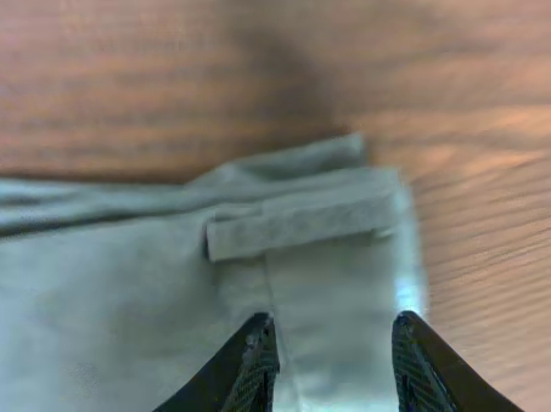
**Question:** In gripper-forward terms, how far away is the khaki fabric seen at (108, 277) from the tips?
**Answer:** around 1.4 inches

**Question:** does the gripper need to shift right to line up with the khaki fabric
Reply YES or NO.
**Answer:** NO

